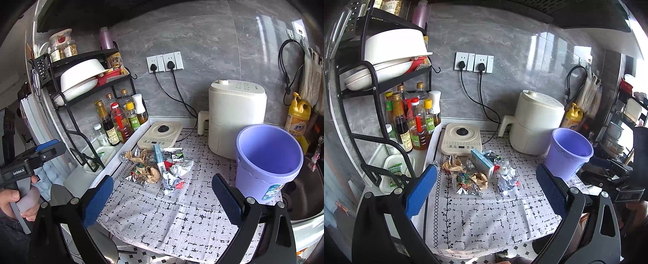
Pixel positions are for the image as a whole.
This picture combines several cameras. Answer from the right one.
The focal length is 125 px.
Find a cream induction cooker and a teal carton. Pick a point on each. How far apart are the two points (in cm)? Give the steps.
Cream induction cooker: at (460, 139), depth ≈ 54.1 cm
Teal carton: at (482, 165), depth ≈ 40.2 cm
Difference across the image ≈ 12.3 cm
Depth difference = 54.1 - 40.2 = 13.9 cm
Distance = √(difference across the image² + depth difference²) = √(12.3² + 13.9²) = 18.6 cm
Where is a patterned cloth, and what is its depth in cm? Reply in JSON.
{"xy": [486, 219], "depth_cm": 28.5}
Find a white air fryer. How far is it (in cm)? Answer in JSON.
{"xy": [537, 122], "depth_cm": 45.8}
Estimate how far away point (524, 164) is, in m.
0.499
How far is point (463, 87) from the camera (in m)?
0.553
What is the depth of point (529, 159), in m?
0.528
